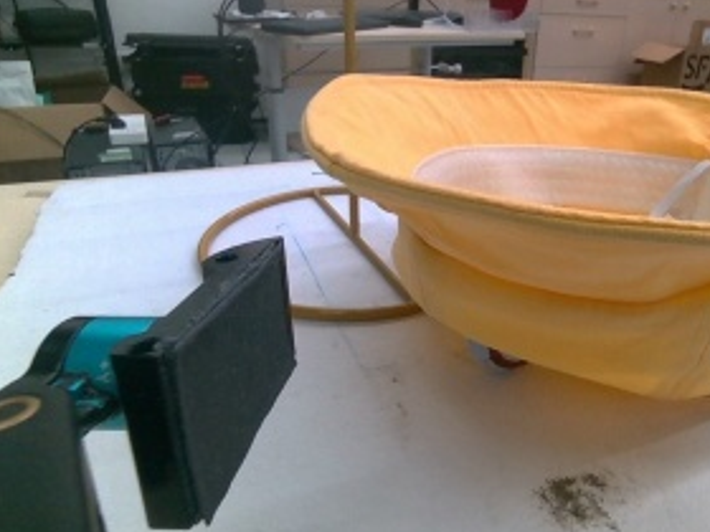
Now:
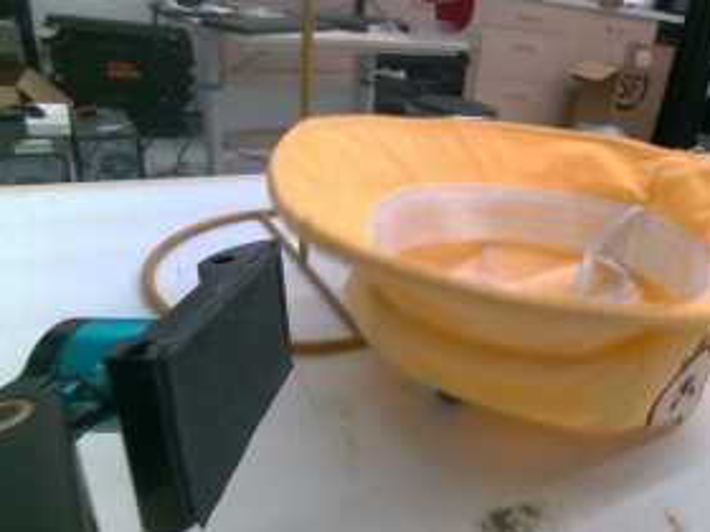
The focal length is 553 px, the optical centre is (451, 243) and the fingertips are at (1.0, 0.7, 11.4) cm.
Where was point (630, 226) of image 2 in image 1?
[700, 183]
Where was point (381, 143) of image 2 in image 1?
[427, 102]
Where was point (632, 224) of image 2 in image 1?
[703, 180]
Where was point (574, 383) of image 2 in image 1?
[642, 333]
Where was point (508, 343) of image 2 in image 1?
[565, 285]
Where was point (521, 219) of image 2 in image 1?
[579, 180]
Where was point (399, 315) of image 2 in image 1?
[442, 261]
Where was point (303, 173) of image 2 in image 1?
[340, 122]
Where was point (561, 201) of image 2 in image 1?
[623, 160]
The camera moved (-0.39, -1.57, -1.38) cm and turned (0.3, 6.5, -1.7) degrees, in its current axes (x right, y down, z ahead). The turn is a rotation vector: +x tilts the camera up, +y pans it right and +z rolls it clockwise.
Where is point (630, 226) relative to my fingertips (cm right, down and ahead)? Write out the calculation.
Same point in image 1: (700, 183)
Lens distortion: small
Without the rotation = (700, 183) rotated by (-0.3, -6.5, 1.7) degrees = (629, 195)
Disparity in y = 195 - 226 = -31 px
Pixels from centre = 195 - 243 = -48 px
Depth = (focal length * move down - pixels from centre * move ahead) / disparity = (553 * (-1.57) - (-48) * (-1.38)) / (-31) = (-868.21 - 66.24) / (-31) = -934.45 / (-31) = 30.1 cm
Right of the camera = (x - centre x) * depth / focal length = (630 - 451) * 30.1 / 553 = 9.7 cm
Down from the camera = (y - centre y) * depth / focal length = (226 - 243) * 30.1 / 553 = -0.9 cm
Offset = (right, down, depth) - fingertips = (9.7, -0.9, 30.1) - (1.0, 0.7, 11.4) = (8.7, -1.6, 18.7) cm
Would closing now pinch that exact spot? no
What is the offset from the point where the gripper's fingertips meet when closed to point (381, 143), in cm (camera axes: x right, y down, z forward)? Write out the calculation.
Same point in image 1: (427, 102)
Lens distortion: small
Without the rotation = (427, 102) rotated by (-0.3, -6.5, 1.7) degrees = (368, 102)
Disparity in y = 102 - 143 = -41 px
Pixels from centre = 102 - 243 = -141 px
Depth = (focal length * move down - pixels from centre * move ahead) / disparity = (553 * (-1.57) - (-141) * (-1.38)) / (-41) = (-868.21 - 194.58) / (-41) = -1062.79 / (-41) = 25.9 cm
Right of the camera = (x - centre x) * depth / focal length = (381 - 451) * 25.9 / 553 = -3.3 cm
Down from the camera = (y - centre y) * depth / focal length = (143 - 243) * 25.9 / 553 = -4.7 cm
Offset = (right, down, depth) - fingertips = (-3.3, -4.7, 25.9) - (1.0, 0.7, 11.4) = (-4.3, -5.4, 14.5) cm
Would closing now pinch that exact spot? no
